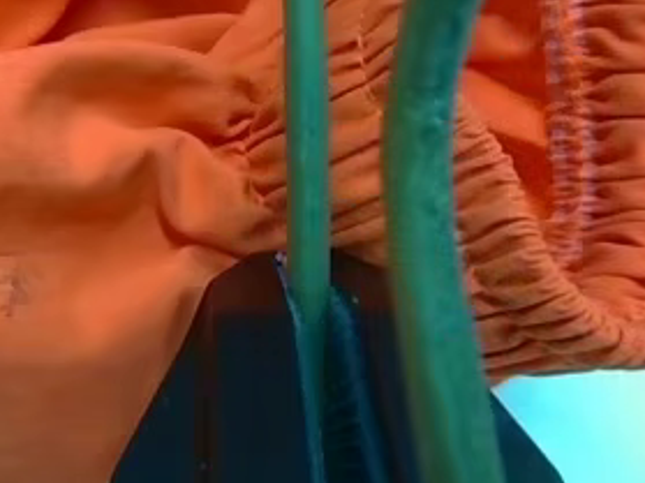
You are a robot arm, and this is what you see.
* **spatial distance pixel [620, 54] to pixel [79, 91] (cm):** 6.4
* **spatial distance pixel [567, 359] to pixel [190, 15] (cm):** 6.1
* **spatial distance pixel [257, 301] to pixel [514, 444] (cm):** 2.3
